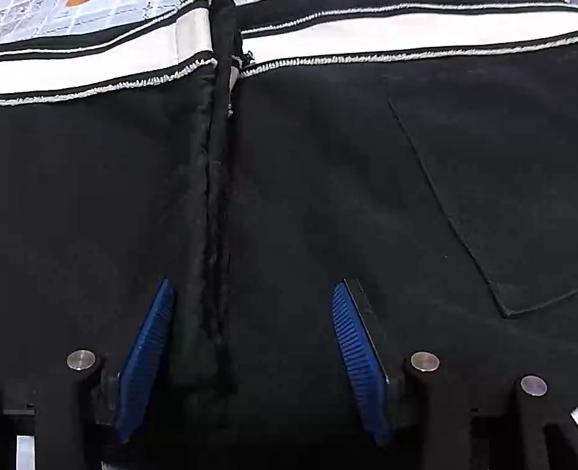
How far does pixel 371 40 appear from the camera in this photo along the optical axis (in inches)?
8.34

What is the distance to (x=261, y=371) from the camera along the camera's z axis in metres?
0.125

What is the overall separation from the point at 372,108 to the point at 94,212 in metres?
0.144

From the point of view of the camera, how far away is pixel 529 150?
0.170 metres

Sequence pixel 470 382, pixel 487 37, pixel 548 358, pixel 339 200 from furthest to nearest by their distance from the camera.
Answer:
pixel 487 37 > pixel 339 200 > pixel 548 358 > pixel 470 382

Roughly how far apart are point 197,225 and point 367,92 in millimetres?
115

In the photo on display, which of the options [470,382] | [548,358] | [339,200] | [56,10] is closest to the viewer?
[470,382]

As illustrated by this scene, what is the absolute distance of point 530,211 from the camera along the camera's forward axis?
153mm

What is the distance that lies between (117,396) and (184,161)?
0.116 meters

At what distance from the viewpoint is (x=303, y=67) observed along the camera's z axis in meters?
0.205

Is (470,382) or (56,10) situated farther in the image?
(56,10)

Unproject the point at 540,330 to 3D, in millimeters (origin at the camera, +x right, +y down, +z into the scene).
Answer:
(99, 40, 125)

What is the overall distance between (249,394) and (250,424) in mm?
11

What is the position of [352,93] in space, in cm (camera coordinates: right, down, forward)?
(3.5, -7.4, 19.2)

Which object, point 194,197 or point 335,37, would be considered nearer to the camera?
point 194,197

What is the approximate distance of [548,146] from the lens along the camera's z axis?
6.68 inches

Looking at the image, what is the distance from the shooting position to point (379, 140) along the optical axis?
6.96 inches

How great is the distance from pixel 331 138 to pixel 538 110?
129mm

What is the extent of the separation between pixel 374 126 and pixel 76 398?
0.553 ft

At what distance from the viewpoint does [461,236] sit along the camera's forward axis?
0.150 m

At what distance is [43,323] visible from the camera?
0.129m

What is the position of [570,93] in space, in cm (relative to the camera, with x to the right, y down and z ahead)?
(18.2, -8.1, 18.4)
